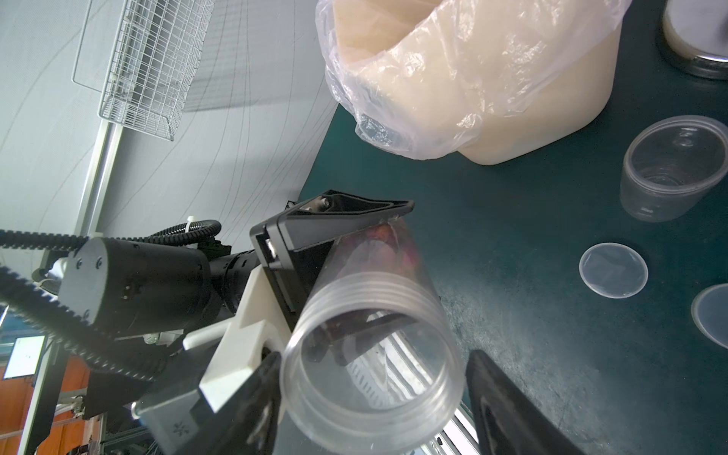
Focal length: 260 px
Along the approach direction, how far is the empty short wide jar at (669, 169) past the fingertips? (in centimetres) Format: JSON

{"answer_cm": 14.0}

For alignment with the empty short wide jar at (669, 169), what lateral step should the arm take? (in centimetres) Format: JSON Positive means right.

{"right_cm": 23.7}

